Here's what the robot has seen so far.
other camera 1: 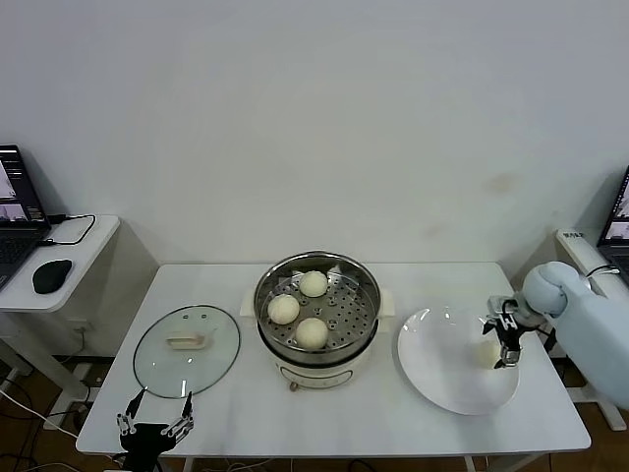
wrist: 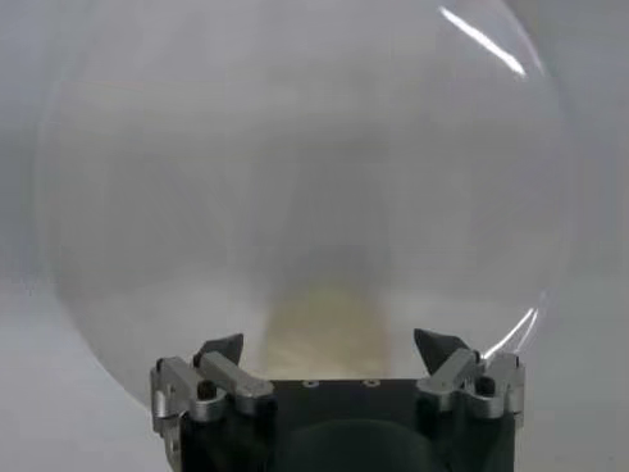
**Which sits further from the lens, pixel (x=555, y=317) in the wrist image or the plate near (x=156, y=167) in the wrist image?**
pixel (x=555, y=317) in the wrist image

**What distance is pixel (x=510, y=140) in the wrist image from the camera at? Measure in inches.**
10.7 inches

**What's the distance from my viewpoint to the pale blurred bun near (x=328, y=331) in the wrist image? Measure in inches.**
10.6 inches

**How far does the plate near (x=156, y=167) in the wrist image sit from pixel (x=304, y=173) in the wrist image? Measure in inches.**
3.5 inches

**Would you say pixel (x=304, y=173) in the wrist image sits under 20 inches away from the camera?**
yep

